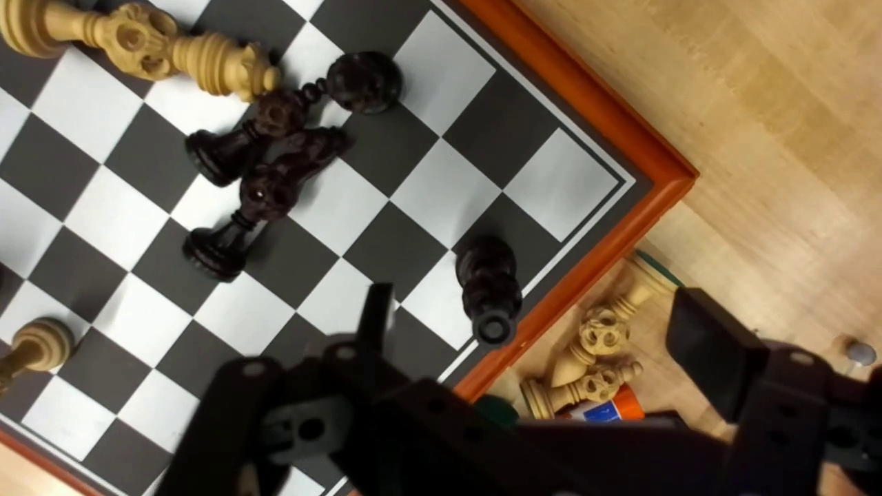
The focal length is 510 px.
Operator: The dark square at x=74, y=274 — how wide is it in reality? [cm] Number only.
Robot: 4.0
Operator: Looking at this photo, what's the depth of the chessboard? [cm] Number only.
Robot: 24.7
